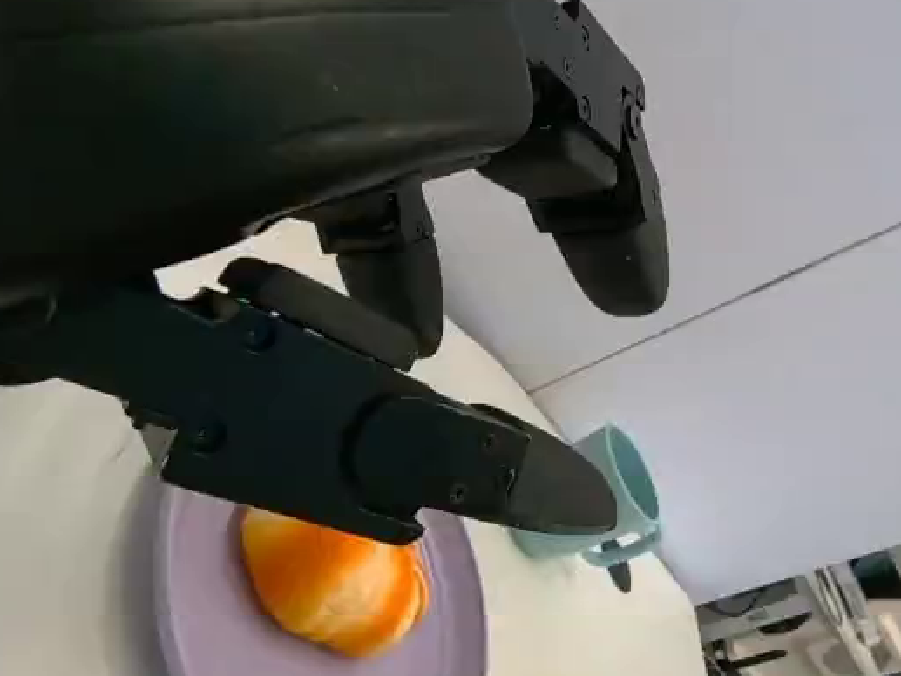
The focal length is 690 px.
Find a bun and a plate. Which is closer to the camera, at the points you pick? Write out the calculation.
Bun: pixel (331, 577), depth ≈ 27.6 cm
Plate: pixel (203, 655), depth ≈ 24.5 cm
Comparison: 24.5 < 27.6
Closer to the camera: plate
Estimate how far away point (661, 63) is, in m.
0.481
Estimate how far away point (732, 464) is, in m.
0.694
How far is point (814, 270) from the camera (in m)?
0.559
